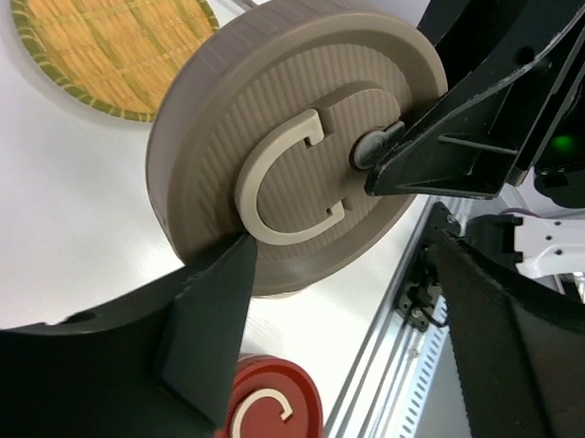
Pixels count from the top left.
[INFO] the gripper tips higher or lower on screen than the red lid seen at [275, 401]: Higher.
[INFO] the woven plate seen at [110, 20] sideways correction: Left: 21.4cm.
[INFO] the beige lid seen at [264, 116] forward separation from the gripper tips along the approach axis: 1.2cm.
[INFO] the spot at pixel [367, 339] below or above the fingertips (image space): Below.
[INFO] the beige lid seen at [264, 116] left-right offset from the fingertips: Left: 2.3cm.
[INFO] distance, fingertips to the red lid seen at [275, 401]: 25.8cm.
